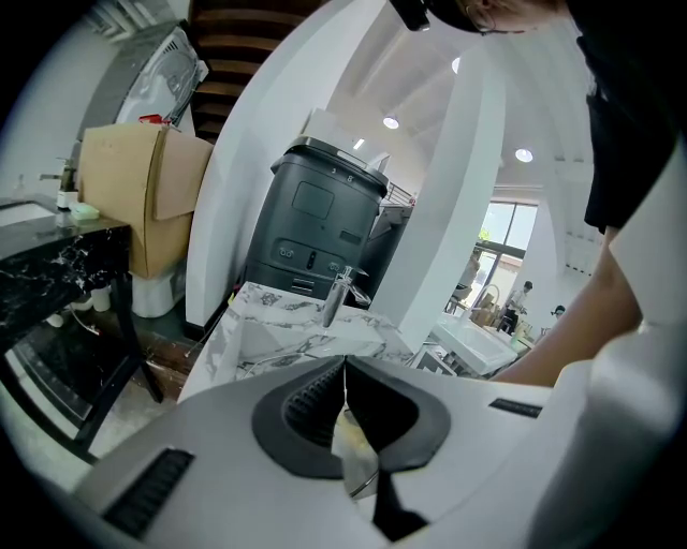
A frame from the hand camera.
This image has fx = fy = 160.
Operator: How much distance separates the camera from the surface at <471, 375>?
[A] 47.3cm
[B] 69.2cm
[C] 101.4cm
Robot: [A] 47.3cm
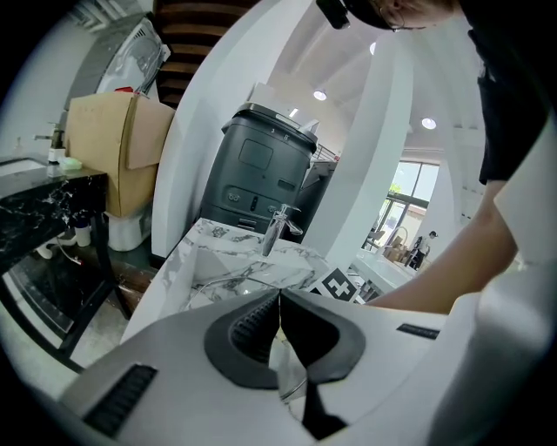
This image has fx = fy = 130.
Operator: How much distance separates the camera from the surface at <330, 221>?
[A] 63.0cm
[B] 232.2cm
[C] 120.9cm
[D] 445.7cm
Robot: [A] 63.0cm
